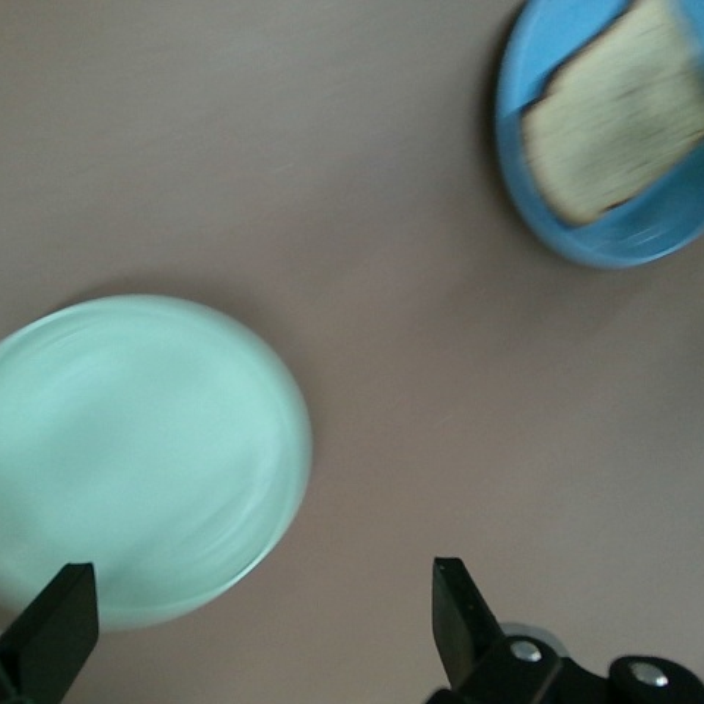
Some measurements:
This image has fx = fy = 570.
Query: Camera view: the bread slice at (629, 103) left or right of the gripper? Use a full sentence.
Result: The side of the gripper that the bread slice at (629, 103) is on is the right.
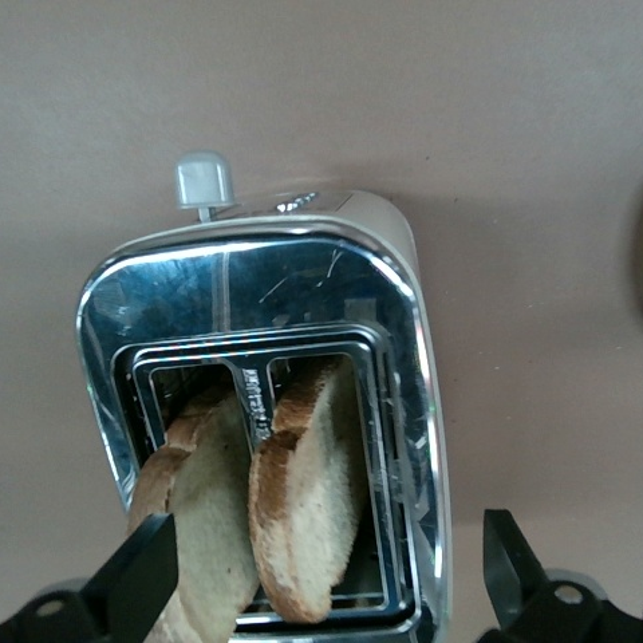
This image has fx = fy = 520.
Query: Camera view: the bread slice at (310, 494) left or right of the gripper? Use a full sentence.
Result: The side of the gripper that the bread slice at (310, 494) is on is the left.
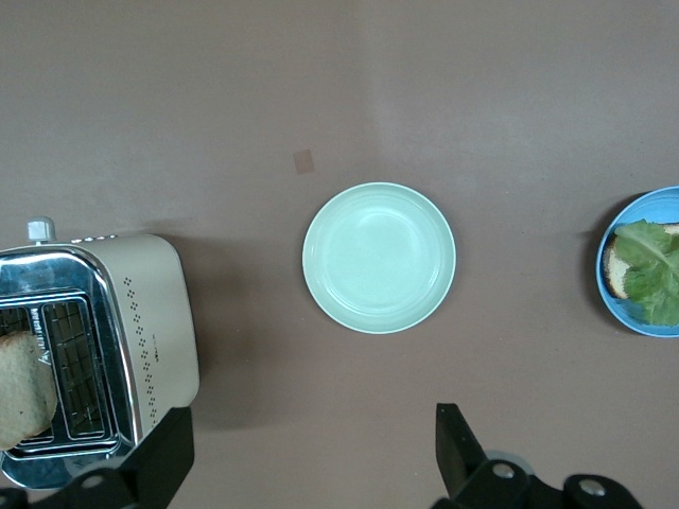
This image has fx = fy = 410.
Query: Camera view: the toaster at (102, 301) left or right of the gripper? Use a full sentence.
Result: The side of the gripper that the toaster at (102, 301) is on is the left.
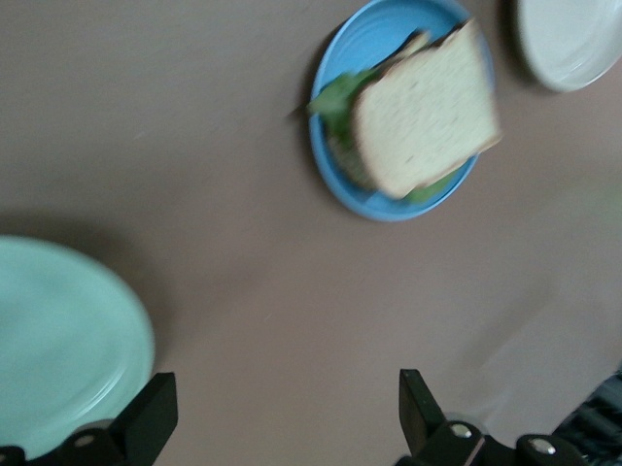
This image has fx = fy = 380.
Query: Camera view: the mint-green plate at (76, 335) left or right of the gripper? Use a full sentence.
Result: The side of the gripper that the mint-green plate at (76, 335) is on is the left.
